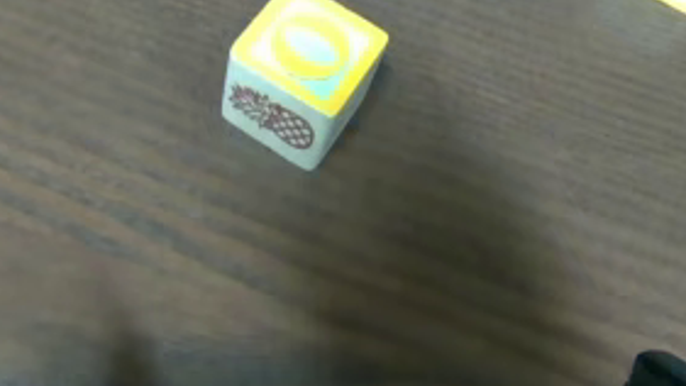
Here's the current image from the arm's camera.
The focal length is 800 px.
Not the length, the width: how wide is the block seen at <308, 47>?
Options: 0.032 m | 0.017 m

0.032 m

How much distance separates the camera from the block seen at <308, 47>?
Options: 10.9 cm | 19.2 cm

19.2 cm

